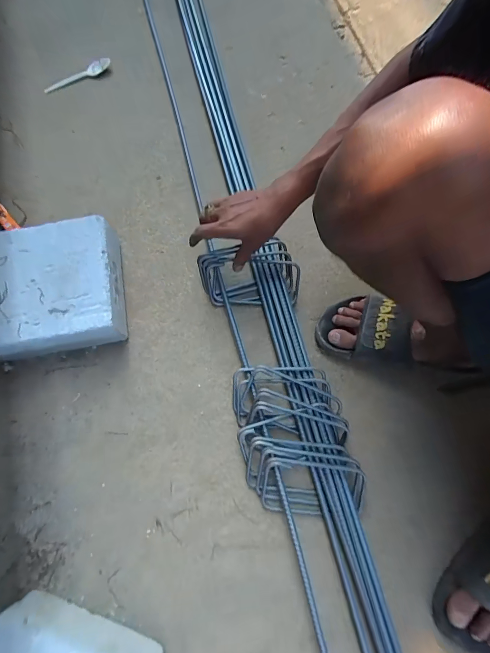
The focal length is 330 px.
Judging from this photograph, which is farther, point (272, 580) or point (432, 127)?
point (272, 580)

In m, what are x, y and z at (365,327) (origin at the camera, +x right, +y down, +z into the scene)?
(0.186, 0.002, 0.513)

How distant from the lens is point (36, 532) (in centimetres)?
45.5

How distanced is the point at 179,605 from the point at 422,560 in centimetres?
33.6

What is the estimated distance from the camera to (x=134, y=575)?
44.2cm

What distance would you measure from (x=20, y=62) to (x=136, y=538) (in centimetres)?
120.7

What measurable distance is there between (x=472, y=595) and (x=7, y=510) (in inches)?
25.03

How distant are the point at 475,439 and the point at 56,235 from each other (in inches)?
28.19

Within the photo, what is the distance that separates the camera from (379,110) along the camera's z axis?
7.93 inches

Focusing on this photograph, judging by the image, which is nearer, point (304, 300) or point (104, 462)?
point (104, 462)

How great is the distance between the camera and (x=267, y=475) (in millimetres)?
482

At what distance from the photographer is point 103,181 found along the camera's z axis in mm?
631

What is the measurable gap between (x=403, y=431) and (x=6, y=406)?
62.6cm

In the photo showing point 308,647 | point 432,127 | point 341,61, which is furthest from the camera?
point 341,61

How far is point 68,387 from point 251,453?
0.310 meters

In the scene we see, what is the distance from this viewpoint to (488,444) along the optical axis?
0.498 metres

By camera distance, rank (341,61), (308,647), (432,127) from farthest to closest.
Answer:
(341,61) > (308,647) > (432,127)

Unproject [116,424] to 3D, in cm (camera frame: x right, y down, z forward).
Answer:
(-20.0, 15.1, 50.0)

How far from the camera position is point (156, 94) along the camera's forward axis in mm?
785

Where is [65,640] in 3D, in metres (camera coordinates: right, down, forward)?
(-0.210, 0.366, 0.374)

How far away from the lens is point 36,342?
0.469 m

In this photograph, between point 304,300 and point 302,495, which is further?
point 304,300

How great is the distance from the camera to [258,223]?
0.455m
